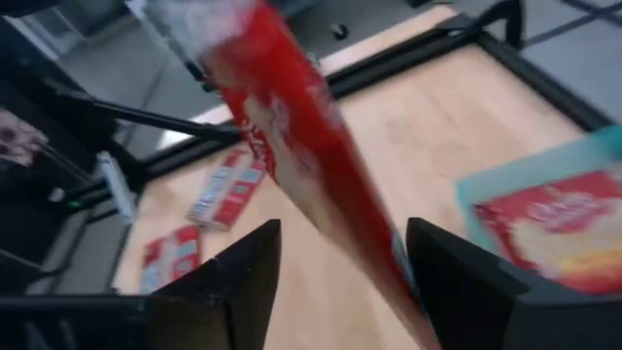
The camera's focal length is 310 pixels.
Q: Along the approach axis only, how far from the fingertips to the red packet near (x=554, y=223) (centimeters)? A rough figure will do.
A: 16
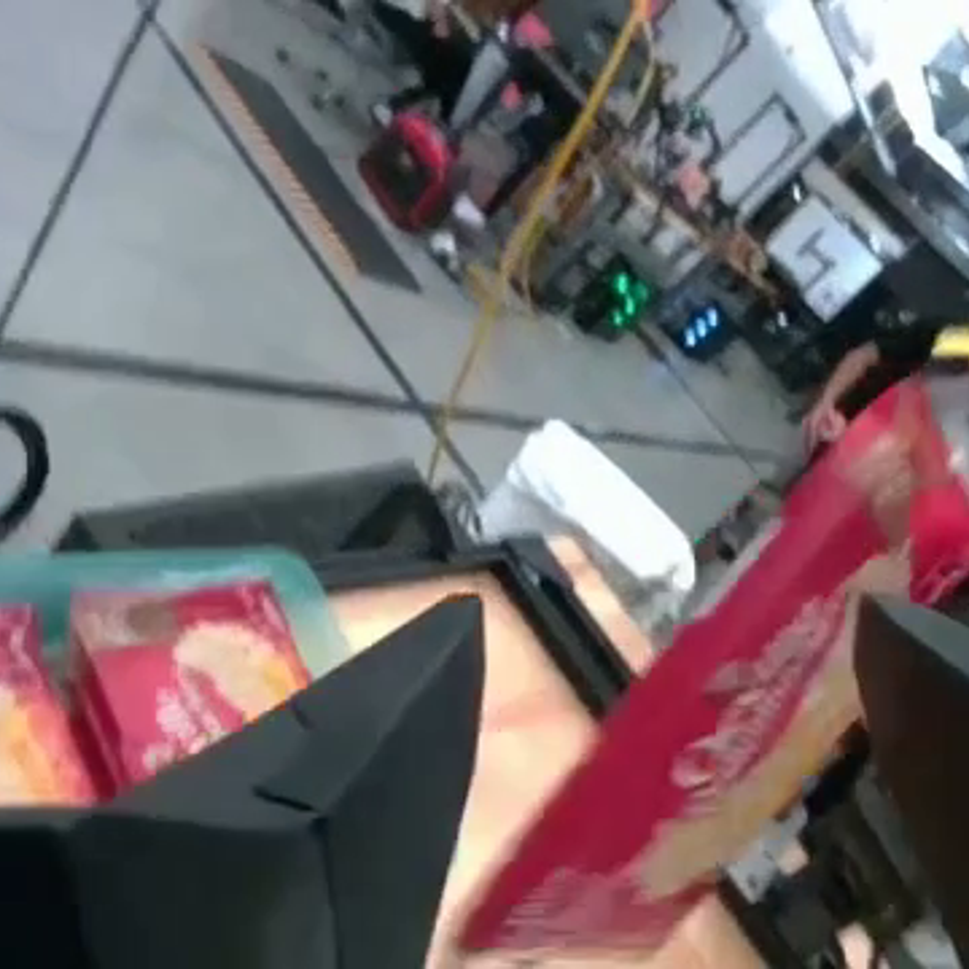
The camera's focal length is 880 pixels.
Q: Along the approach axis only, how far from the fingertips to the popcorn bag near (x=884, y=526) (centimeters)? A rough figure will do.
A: 5
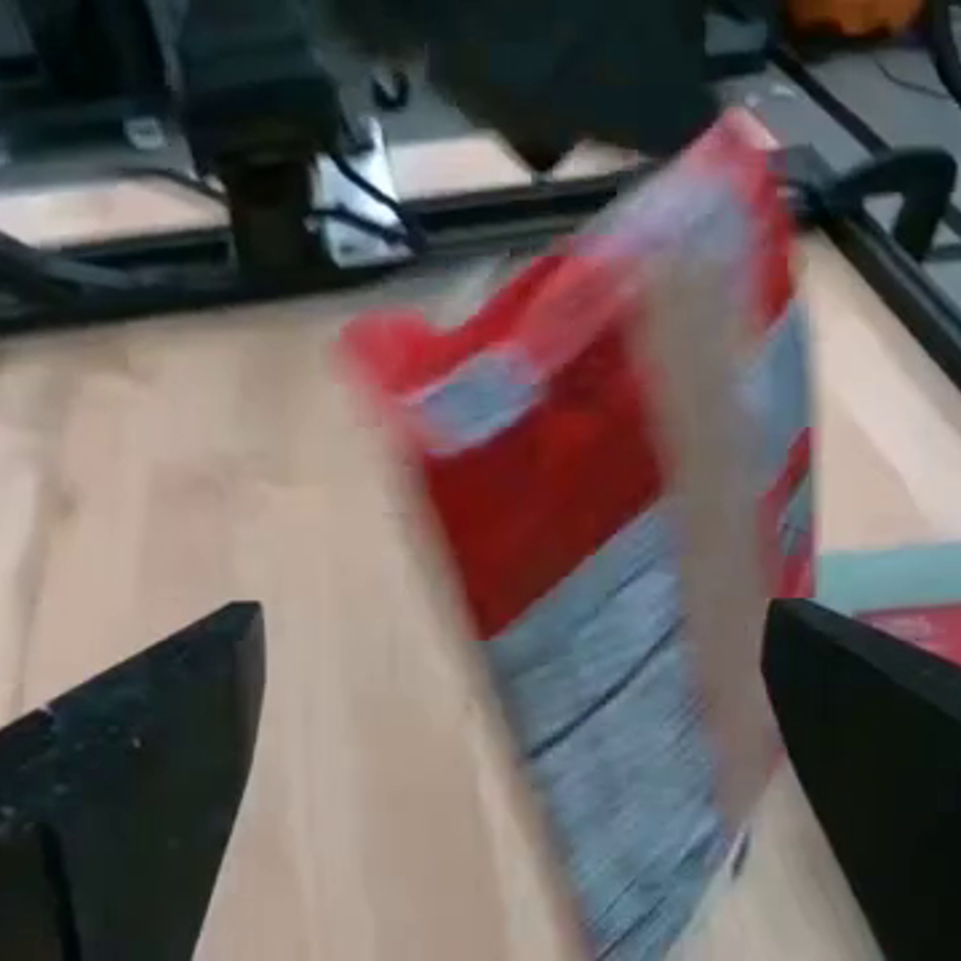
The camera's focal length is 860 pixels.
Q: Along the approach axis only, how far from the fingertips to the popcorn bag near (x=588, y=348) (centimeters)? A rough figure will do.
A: 2
